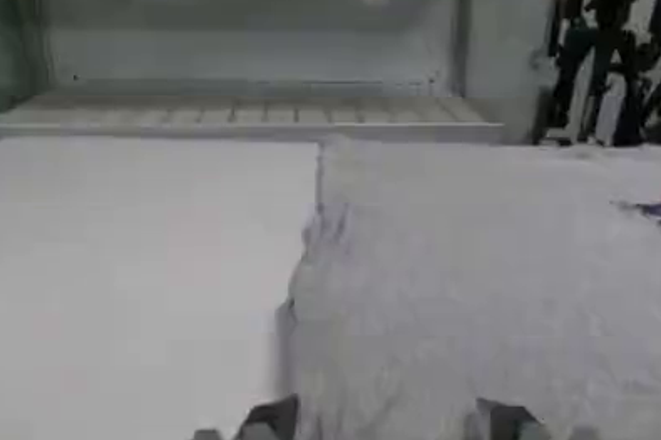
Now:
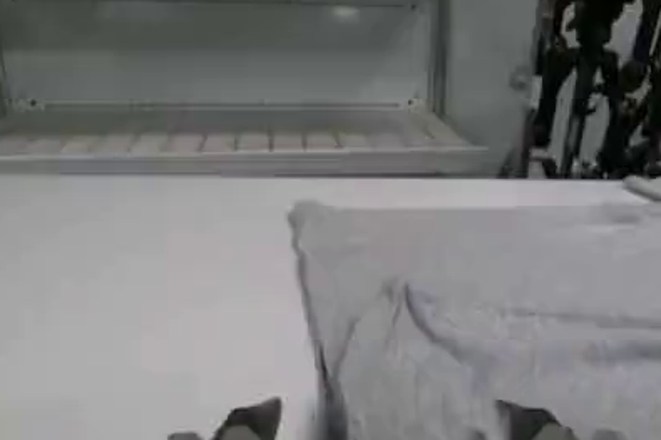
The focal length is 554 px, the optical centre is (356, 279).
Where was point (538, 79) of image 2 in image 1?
[552, 59]
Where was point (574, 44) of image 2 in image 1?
[593, 24]
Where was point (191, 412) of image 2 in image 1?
[231, 313]
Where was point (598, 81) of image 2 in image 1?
[614, 60]
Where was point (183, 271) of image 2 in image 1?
[221, 215]
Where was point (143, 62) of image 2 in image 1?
[177, 40]
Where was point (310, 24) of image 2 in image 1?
[336, 4]
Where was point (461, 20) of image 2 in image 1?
[482, 1]
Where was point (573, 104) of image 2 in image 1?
[590, 85]
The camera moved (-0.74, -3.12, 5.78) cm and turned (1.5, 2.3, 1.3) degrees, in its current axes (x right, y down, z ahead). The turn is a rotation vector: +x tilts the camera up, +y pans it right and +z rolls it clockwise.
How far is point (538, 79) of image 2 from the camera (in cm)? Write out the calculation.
Same point in image 1: (552, 59)
Lens distortion: small
With the camera's turn undone = (552, 59) rotated by (-1.5, -2.3, -1.3) degrees = (521, 74)
Parallax in x = 521 - 538 = -17 px
Pixels from centre = 521 - 356 = 165 px
Depth = (focal length * move right - pixels from centre * move ahead) / parallax = (554 * (-0.74) - 165 * 5.78) / (-17) = (-409.96 - 953.7) / (-17) = -1363.66 / (-17) = 80.2 cm
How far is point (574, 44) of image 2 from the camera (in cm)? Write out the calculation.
Same point in image 1: (593, 24)
Lens distortion: small
With the camera's turn undone = (593, 24) rotated by (-1.5, -2.3, -1.3) degrees = (559, 40)
Parallax in x = 559 - 574 = -15 px
Pixels from centre = 559 - 356 = 203 px
Depth = (focal length * move right - pixels from centre * move ahead) / parallax = (554 * (-0.74) - 203 * 5.78) / (-15) = (-409.96 - 1173.34) / (-15) = -1583.3 / (-15) = 105.6 cm
